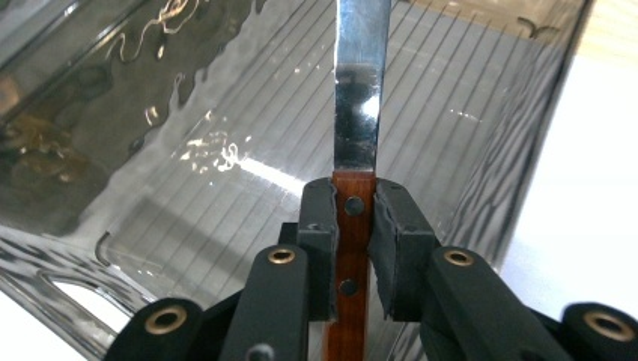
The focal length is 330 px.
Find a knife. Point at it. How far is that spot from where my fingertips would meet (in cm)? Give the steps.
Where the fingertips would meet: pixel (344, 205), depth ≈ 11.2 cm
Knife: pixel (361, 14), depth ≈ 8.4 cm
Forward = object depth - fingertip depth = 8.4 - 11.2 = -2.8 cm
Right of the fingertips ≈ 0.2 cm
Down from the fingertips ≈ -5.2 cm
Straight-line distance = √(forward² + right² + down²) = √((-2.8)² + 0.2² + (-5.2)²) = 5.9 cm
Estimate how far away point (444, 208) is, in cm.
16.5
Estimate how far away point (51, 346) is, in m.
0.149
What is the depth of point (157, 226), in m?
0.170
